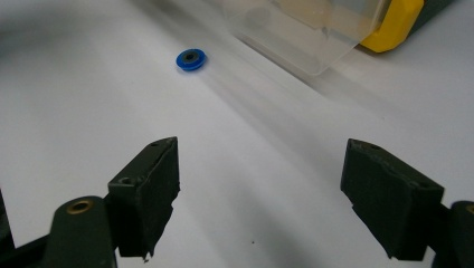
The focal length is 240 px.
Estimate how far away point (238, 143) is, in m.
0.188
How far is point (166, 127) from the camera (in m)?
0.205
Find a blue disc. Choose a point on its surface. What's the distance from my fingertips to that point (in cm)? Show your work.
Where the fingertips would meet: pixel (255, 148), depth ~ 11.2 cm
Blue disc: pixel (191, 58), depth ~ 24.8 cm
Forward = object depth - fingertip depth = 24.8 - 11.2 = 13.6 cm
Right of the fingertips ~ -5.5 cm
Down from the fingertips ~ -8.3 cm
Distance = sqrt(forward**2 + right**2 + down**2) = sqrt(13.6**2 + (-5.5)**2 + (-8.3)**2) = 16.9 cm
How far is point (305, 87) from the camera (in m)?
0.210
